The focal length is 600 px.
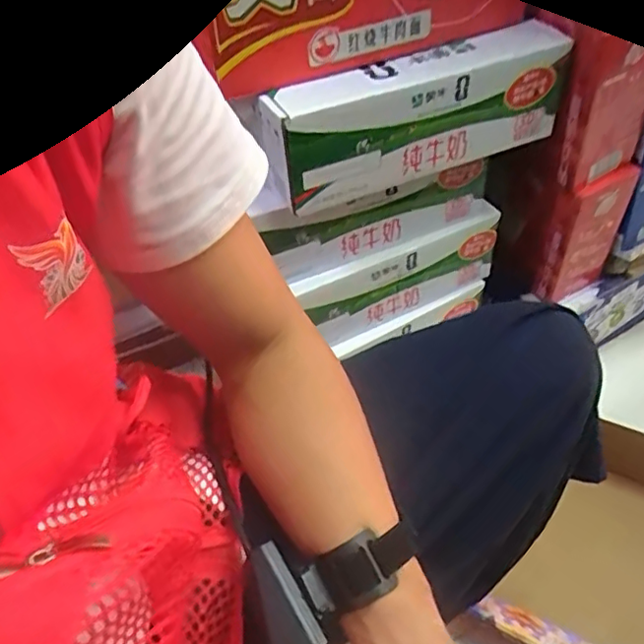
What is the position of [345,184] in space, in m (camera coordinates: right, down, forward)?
(0.025, -0.145, 0.636)

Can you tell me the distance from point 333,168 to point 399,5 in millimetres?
178

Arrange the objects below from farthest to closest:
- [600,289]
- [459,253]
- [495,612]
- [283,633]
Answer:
[600,289] > [459,253] > [495,612] > [283,633]

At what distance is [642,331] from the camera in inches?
43.82

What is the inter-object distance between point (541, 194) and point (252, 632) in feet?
2.251

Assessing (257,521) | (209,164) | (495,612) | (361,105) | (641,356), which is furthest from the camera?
(641,356)

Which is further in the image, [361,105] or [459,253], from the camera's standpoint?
[459,253]

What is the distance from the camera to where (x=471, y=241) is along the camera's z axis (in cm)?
81.8

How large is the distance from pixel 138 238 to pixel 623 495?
0.826m

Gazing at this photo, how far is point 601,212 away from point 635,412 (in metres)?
0.559

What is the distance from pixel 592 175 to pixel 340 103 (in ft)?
1.498

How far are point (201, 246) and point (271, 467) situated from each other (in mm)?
152

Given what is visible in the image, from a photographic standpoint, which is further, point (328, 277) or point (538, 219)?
point (538, 219)

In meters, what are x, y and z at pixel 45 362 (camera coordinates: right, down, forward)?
(-0.102, 0.015, 0.223)

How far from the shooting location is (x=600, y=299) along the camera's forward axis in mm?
943

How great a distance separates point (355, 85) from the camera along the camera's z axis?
616 mm

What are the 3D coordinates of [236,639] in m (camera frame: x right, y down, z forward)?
(-0.053, 0.198, 0.374)

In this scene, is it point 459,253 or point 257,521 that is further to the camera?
point 459,253

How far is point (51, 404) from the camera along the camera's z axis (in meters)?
0.226

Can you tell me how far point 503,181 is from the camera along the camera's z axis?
887 millimetres

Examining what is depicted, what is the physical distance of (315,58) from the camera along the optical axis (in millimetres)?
601

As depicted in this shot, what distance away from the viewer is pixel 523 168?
840 millimetres

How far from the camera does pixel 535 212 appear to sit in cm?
85.9
